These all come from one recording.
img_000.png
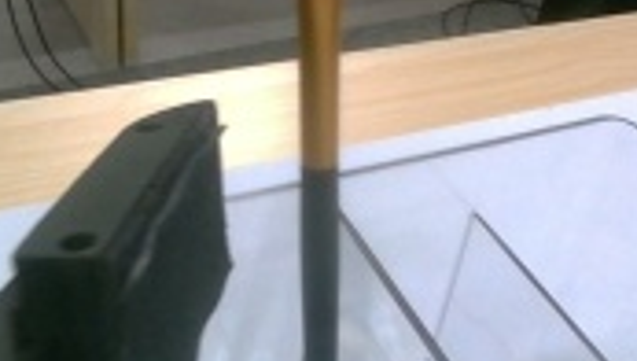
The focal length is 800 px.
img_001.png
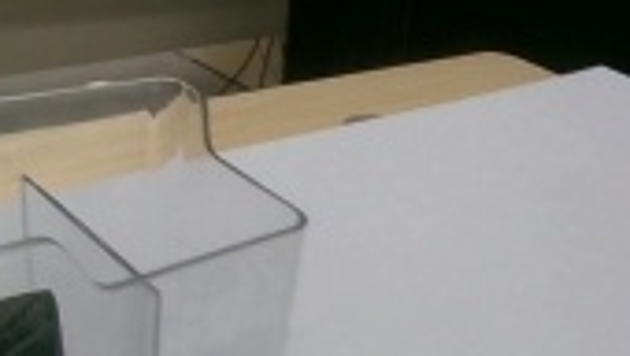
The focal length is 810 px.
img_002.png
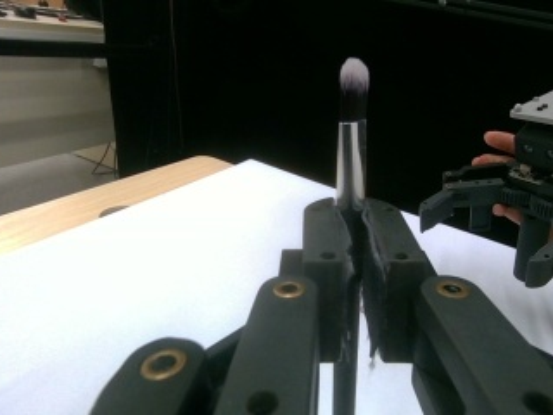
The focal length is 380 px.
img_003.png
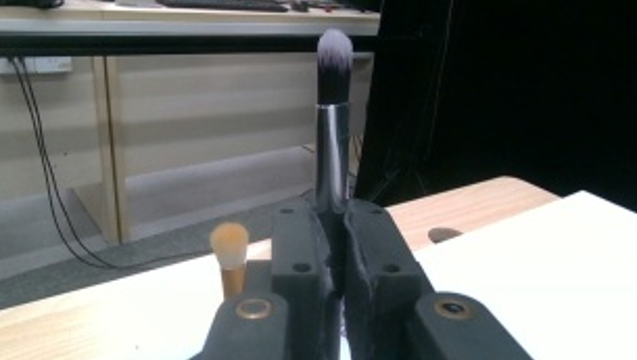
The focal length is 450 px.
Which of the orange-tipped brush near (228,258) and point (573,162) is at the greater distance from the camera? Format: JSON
{"estimate": "point (573,162)"}
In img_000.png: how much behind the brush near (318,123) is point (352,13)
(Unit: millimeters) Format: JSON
{"estimate_mm": 1752}
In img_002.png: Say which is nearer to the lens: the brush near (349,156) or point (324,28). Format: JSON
{"estimate": "brush near (349,156)"}
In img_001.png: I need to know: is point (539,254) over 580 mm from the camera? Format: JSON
{"estimate": false}
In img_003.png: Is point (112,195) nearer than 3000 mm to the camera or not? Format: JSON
{"estimate": true}
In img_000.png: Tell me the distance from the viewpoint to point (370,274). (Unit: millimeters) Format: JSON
{"estimate_mm": 161}
